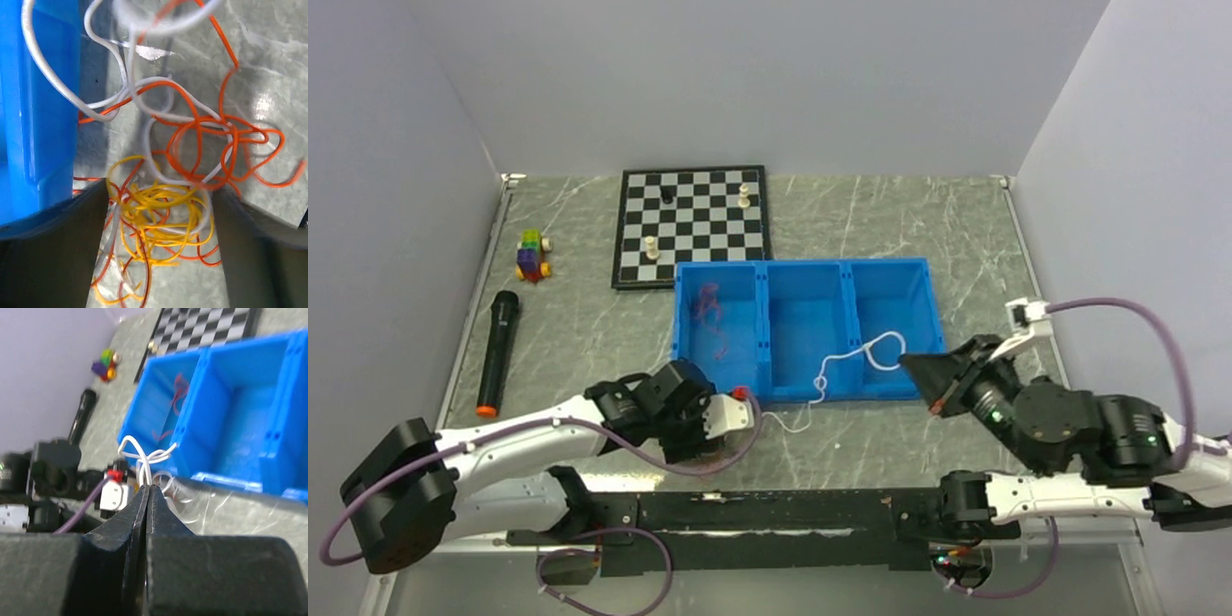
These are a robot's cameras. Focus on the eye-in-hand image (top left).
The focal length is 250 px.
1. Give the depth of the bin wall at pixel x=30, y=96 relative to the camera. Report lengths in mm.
About 104 mm.
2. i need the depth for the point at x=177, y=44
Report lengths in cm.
About 13.4 cm.
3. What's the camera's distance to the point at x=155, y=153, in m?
About 0.160 m.
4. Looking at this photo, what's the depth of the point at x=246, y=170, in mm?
About 151 mm.
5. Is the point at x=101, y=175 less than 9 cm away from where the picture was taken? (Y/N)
N.
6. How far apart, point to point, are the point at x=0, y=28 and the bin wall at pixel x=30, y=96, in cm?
About 2.5 cm.
